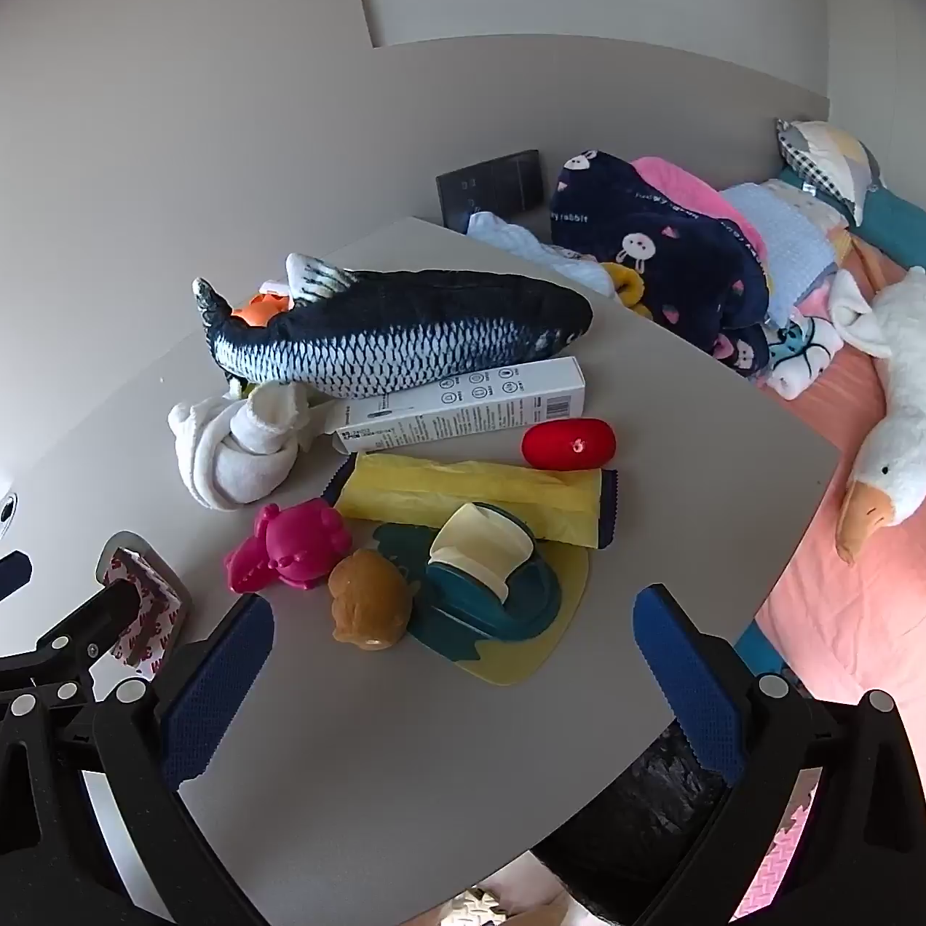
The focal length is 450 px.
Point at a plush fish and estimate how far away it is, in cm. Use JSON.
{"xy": [394, 333], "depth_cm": 21.3}
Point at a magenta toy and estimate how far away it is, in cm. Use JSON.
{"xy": [290, 548], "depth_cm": 19.2}
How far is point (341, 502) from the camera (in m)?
0.23
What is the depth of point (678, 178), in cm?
45.2
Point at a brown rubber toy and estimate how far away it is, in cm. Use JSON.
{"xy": [372, 606], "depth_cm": 17.8}
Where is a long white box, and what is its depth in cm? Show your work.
Position in the image: (460, 408)
Edge pixels: (325, 429), (585, 385)
Span in the image = sqrt((585 - 325)**2 + (429 - 385)**2) = 264 px
True span ~ 14.6 cm
Depth = focal length * true span / span in the image = 450 * 14.6 / 264 = 24.9 cm
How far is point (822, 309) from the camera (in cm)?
57.5
